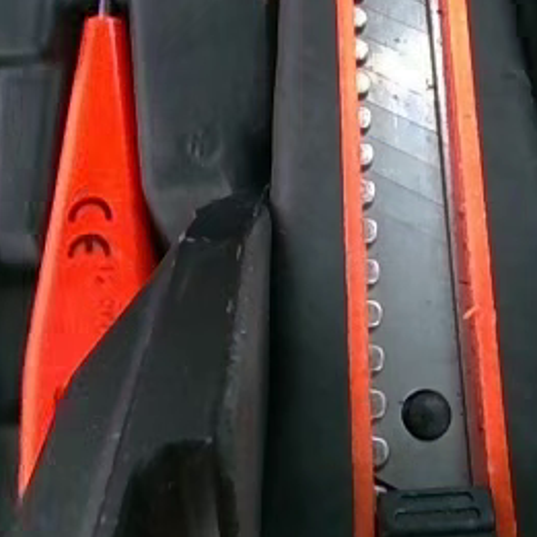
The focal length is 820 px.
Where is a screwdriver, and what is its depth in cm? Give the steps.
Position in the image: (97, 262)
Edge pixels: (55, 195), (146, 210)
Span in the image = sqrt((146 - 55)**2 + (210 - 195)**2) = 92 px
Real span ~ 1.2 cm
Distance = focal length * real span / span in the image = 820 * 1.2 / 92 = 10.7 cm
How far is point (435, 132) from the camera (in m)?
0.09
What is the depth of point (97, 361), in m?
0.07
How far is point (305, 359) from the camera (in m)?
0.08
